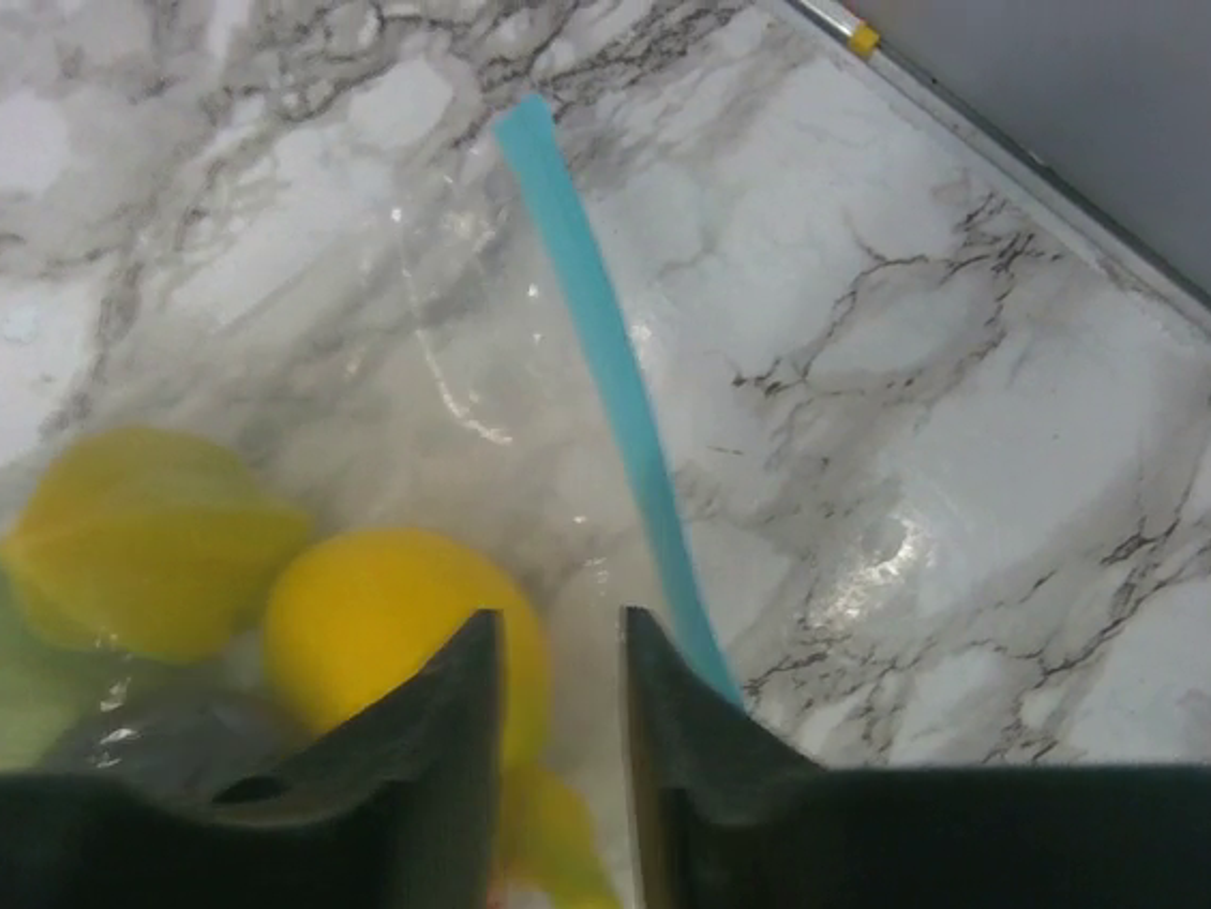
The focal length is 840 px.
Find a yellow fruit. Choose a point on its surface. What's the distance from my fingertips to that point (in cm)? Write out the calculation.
Where the fingertips would meet: pixel (560, 630), depth ≈ 14.9 cm
Yellow fruit: pixel (148, 545), depth ≈ 17.8 cm
Forward = object depth - fingertip depth = 17.8 - 14.9 = 2.9 cm
Right of the fingertips ≈ -8.9 cm
Down from the fingertips ≈ -1.4 cm
Straight-line distance = √(forward² + right² + down²) = √(2.9² + (-8.9)² + (-1.4)²) = 9.5 cm
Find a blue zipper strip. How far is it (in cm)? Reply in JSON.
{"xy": [526, 133], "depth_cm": 24.9}
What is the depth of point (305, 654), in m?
0.182
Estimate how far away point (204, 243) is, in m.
0.259
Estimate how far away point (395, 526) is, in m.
0.261
